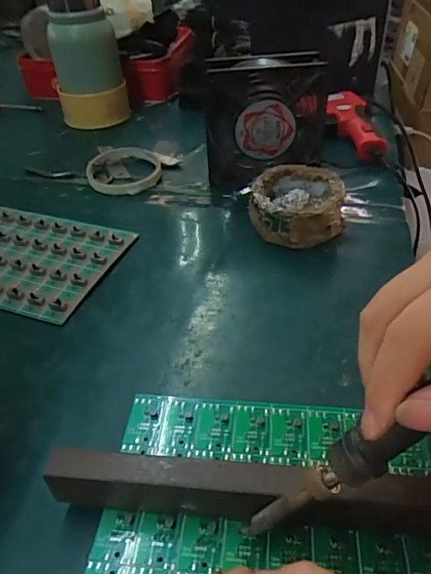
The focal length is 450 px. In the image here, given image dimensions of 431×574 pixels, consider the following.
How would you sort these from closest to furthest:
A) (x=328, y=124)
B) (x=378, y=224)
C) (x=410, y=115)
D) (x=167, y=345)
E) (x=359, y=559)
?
(x=359, y=559), (x=167, y=345), (x=378, y=224), (x=328, y=124), (x=410, y=115)

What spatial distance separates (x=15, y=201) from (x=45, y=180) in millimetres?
46

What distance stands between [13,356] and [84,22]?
44.2 cm

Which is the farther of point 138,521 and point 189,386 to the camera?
point 189,386

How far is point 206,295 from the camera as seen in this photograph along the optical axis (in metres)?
0.363

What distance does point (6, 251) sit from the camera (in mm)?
412

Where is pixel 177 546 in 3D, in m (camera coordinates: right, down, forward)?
(-0.018, 0.125, 0.217)

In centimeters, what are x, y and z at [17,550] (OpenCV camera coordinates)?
(-10.1, 13.4, 23.0)

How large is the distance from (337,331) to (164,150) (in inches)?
14.25

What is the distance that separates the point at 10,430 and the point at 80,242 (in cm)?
18.9

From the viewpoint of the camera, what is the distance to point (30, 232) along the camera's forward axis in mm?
433

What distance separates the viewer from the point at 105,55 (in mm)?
599

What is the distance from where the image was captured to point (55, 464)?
21.9 centimetres

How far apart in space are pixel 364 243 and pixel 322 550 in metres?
0.263

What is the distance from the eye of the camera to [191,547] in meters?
0.217

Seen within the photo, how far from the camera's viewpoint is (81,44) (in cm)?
57.7

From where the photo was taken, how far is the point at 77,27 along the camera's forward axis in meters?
0.557

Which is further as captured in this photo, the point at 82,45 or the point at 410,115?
the point at 410,115

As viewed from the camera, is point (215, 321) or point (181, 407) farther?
point (215, 321)

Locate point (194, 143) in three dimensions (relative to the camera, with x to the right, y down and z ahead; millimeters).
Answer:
(-27, -183, 573)

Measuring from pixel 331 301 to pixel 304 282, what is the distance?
0.093 ft

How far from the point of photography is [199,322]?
343 millimetres

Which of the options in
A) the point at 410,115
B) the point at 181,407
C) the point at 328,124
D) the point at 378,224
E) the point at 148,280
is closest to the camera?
the point at 181,407
